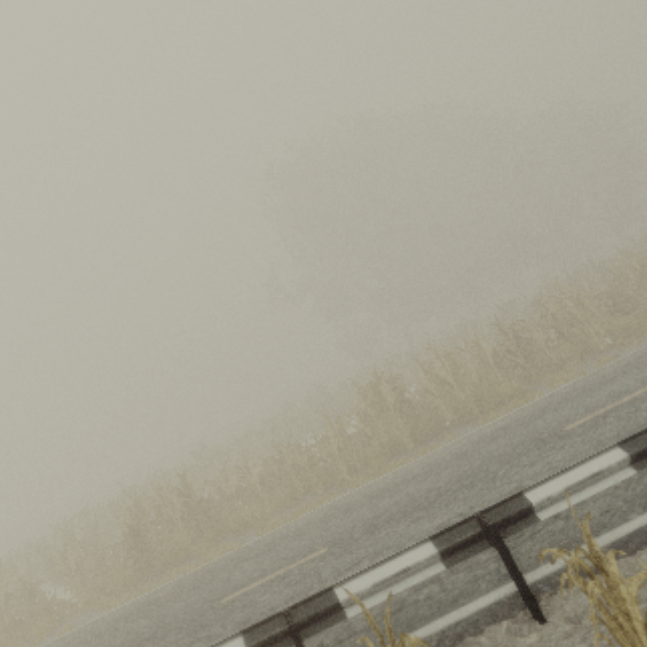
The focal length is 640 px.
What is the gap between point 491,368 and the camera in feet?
57.9

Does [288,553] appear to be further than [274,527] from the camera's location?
No

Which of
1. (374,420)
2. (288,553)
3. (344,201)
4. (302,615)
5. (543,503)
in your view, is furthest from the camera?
(344,201)

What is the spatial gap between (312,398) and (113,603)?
62.0 ft

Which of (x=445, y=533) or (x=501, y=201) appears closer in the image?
(x=445, y=533)

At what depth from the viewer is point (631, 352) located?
15.1 metres

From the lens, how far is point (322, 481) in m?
16.6

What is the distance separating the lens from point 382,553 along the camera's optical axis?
9061mm

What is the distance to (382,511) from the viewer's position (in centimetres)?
1100

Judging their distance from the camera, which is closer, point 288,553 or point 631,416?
point 631,416

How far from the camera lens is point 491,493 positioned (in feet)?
31.4

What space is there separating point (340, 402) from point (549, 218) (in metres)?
25.7

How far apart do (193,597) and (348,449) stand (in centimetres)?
666

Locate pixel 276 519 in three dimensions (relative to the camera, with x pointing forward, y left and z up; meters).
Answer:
(15.51, 1.25, -4.45)

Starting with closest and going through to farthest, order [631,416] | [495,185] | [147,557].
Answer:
1. [631,416]
2. [147,557]
3. [495,185]

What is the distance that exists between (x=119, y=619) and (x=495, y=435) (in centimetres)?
761

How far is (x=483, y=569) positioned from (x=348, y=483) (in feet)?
27.3

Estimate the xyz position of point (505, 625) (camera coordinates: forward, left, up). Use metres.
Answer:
(6.55, -1.53, -2.66)

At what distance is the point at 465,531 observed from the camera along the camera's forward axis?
6653mm

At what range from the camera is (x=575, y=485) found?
22.3ft
